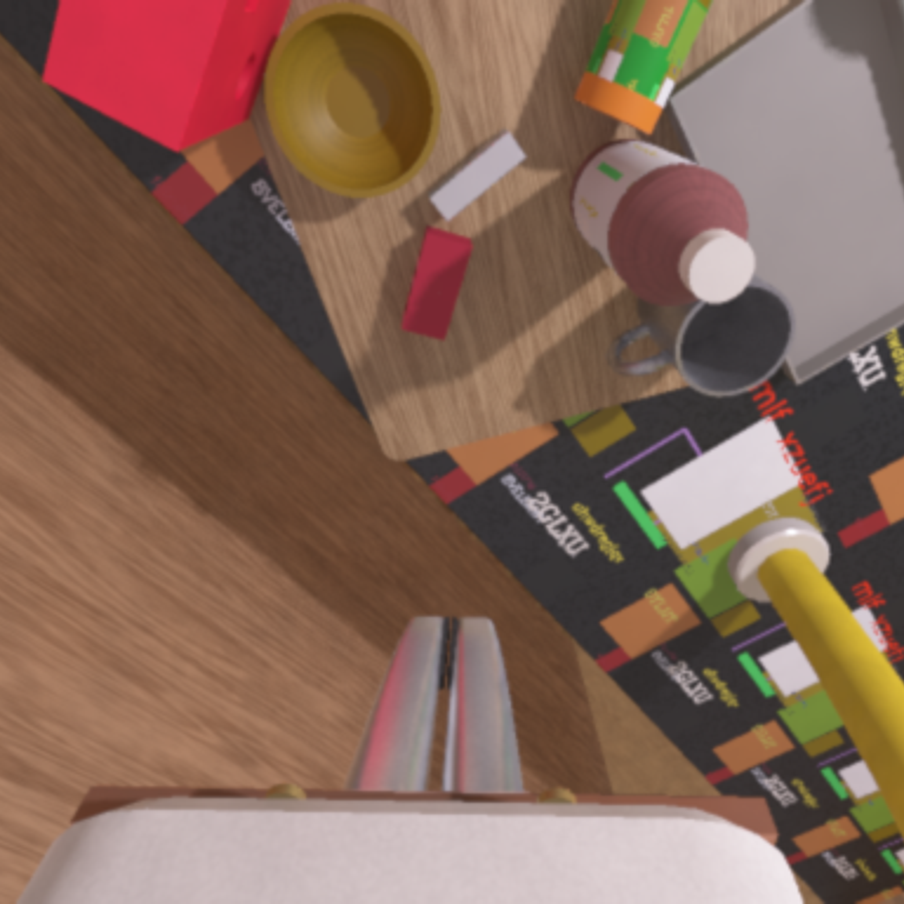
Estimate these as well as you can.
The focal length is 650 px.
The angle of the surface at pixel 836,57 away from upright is 90 deg.
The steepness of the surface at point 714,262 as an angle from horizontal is 0 deg.
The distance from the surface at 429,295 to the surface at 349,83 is 13 cm.
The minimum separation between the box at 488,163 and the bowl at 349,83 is 2 cm.
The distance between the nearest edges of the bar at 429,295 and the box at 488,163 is 1 cm.
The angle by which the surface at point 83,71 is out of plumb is 90 deg.
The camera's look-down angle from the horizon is 58 deg.
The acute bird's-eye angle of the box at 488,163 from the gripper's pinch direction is 37 deg.
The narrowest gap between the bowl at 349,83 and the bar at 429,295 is 3 cm.
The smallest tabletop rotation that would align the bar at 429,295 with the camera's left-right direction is 74 deg.
